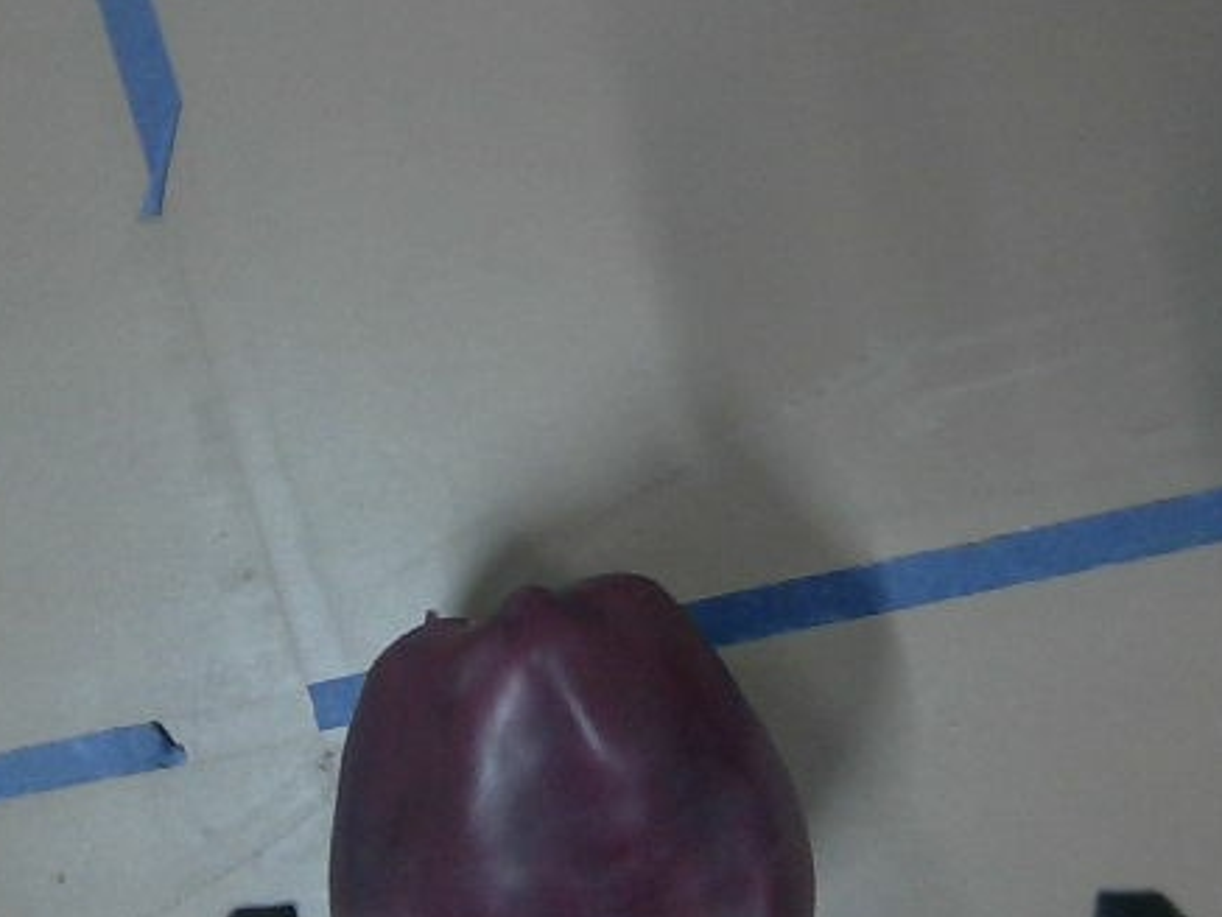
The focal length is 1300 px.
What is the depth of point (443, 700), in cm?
20.8
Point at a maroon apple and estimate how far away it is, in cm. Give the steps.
Location: (571, 848)
Opposite edges: (331, 852), (809, 852)
Span in pixels = 809 − 331 = 478 px
Real span ≈ 8.0 cm
Depth = focal length × real span ÷ span in pixels = 1300 × 8.0 ÷ 478 = 21.8 cm
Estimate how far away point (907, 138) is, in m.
0.225
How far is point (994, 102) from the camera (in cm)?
22.2
